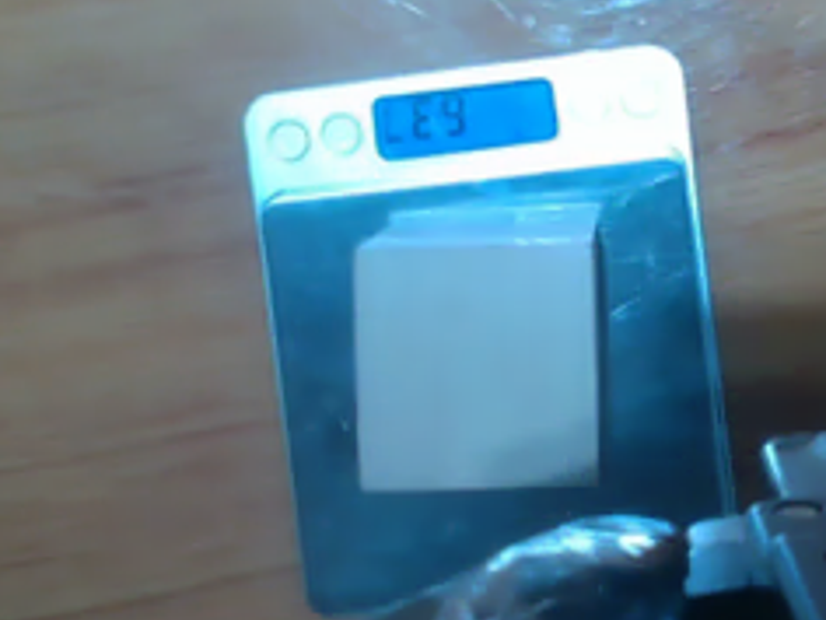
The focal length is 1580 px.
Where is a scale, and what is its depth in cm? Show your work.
Location: (474, 194)
Edges: (278, 357), (708, 301)
Apparent size = sqrt((708 - 278)^2 + (357 - 301)^2) = 434 px
Real size ≈ 10.3 cm
Distance from the camera = focal length * real size / apparent size = 1580 * 10.3 / 434 = 37.5 cm
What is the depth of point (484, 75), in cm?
37.9
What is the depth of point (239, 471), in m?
0.39
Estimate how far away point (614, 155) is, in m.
0.38
